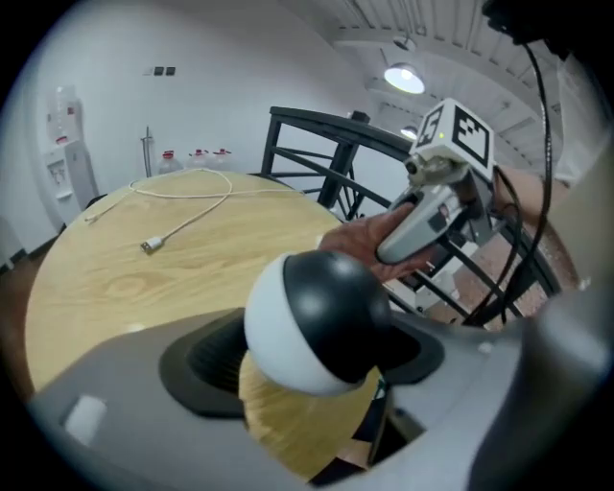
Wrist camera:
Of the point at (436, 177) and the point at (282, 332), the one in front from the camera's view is the point at (282, 332).
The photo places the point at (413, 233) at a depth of 110 mm.
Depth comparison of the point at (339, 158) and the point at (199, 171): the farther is the point at (339, 158).
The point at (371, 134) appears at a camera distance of 376 mm.
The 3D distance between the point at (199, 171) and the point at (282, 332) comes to 477 mm.
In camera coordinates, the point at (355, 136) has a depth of 420 mm.
